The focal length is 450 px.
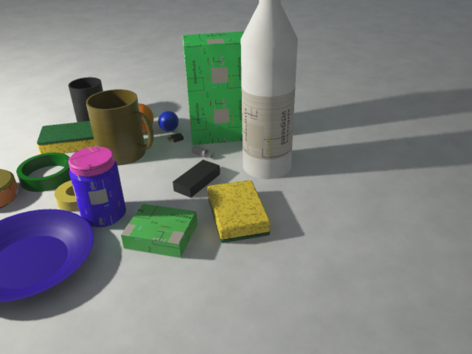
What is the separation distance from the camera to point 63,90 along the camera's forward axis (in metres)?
1.152

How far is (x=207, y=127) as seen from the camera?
883 millimetres

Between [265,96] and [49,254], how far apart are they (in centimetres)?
39.6

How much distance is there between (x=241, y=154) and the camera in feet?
2.839

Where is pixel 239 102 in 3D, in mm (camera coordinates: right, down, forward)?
(6, -143, 862)

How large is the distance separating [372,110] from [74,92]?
2.106 ft

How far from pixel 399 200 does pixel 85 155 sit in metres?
0.495

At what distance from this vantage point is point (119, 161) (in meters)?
0.837

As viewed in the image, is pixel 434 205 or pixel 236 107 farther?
pixel 236 107

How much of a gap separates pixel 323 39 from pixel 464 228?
3.092 ft

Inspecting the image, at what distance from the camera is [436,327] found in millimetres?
528

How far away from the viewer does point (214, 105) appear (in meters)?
0.860

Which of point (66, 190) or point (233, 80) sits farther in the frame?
point (233, 80)

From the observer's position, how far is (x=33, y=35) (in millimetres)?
1575

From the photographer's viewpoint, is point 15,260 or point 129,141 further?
point 129,141

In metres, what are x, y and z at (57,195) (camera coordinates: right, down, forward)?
(-0.291, 0.029, 0.734)

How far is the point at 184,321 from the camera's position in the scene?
54.3 cm
